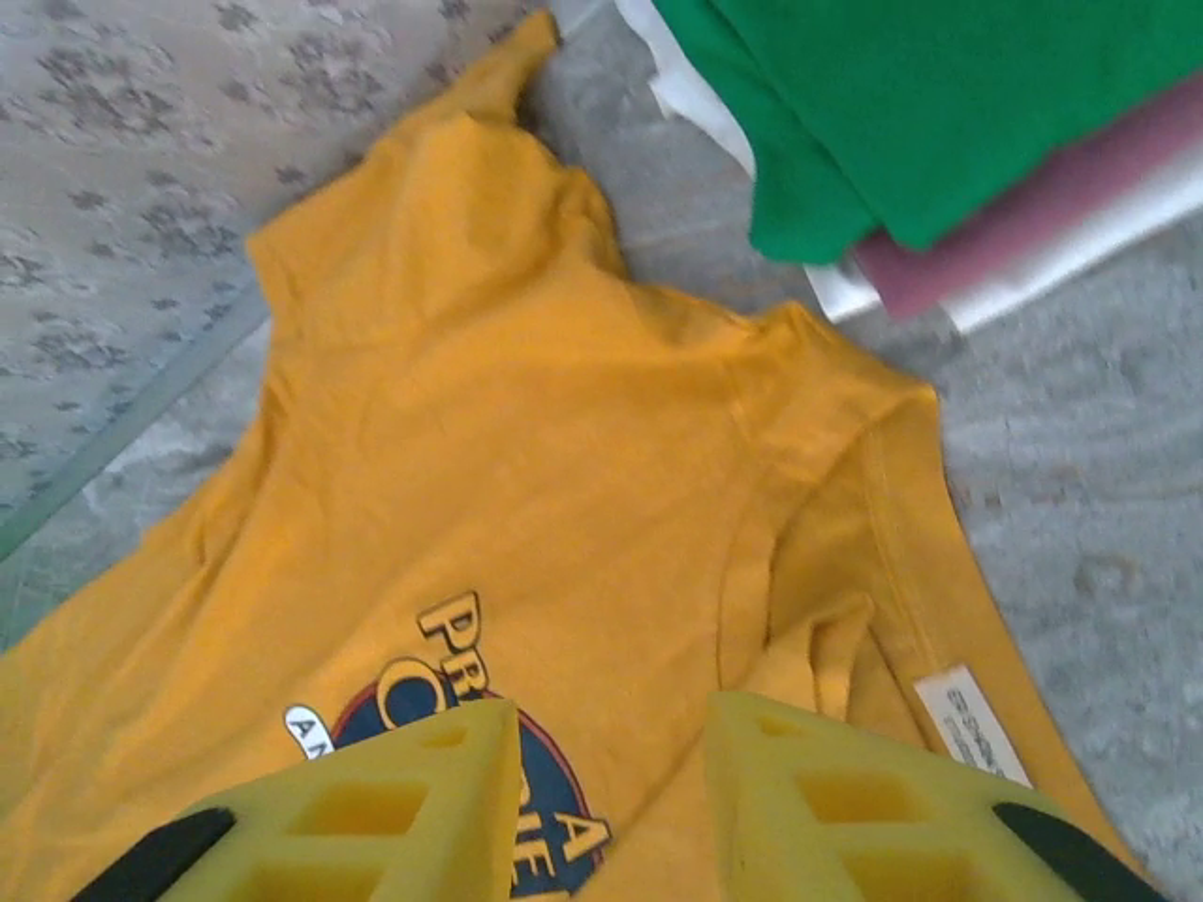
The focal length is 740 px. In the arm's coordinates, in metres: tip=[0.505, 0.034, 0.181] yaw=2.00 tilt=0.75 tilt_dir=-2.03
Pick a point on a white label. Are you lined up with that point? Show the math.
White label: at (970, 731)
Spot straight below the gripper: (866, 613)
Gap right in the image ≈ 0.027 m
Gap up in the image ≈ -0.034 m
Image right, in the arm's axes = (cos(yaw), sin(yaw)) = (cos(2.00), sin(2.00)) = (-0.416, 0.909)
Image up, in the arm's axes = (-sin(yaw), cos(yaw)) = (-0.909, -0.416)
Move = gap right × image right + gap up × image up = 0.027 × (-0.416, 0.909) + (-0.034) × (-0.909, -0.416) = (0.020, 0.039) m
Goal = tip + move = (0.505, 0.034) + (0.020, 0.039) = (0.525, 0.073) m
Distance to move = √(0.020² + 0.039²) = 0.044 m
Lined up (within 0.02 m)? 0.044 ≥ 0.02, so no
